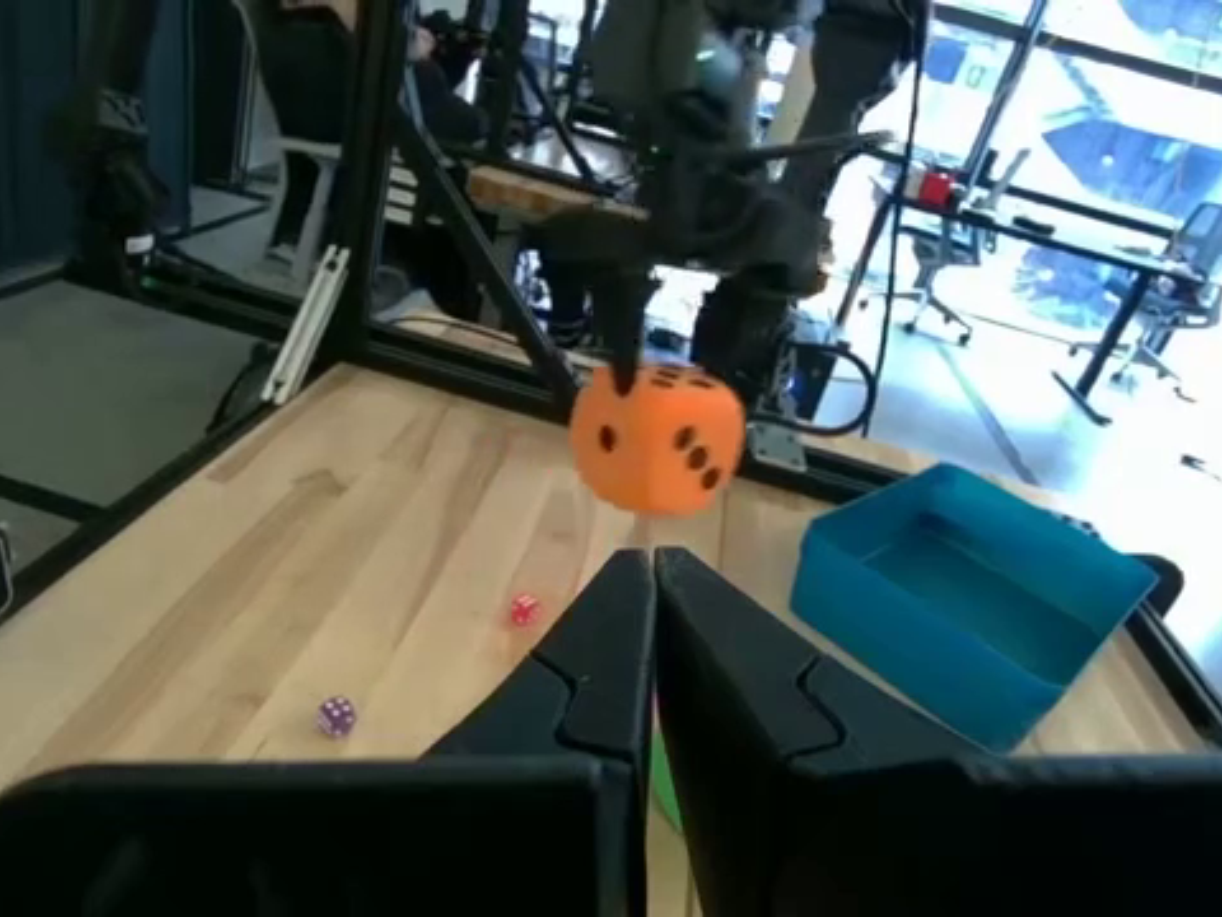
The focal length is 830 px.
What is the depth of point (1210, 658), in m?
2.40
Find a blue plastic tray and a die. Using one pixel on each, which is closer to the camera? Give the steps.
Blue plastic tray: pixel (958, 587), depth ≈ 68.7 cm
Die: pixel (658, 436), depth ≈ 47.9 cm
Comparison: 47.9 < 68.7
Answer: die
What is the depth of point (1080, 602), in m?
0.67
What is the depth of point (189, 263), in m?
0.82
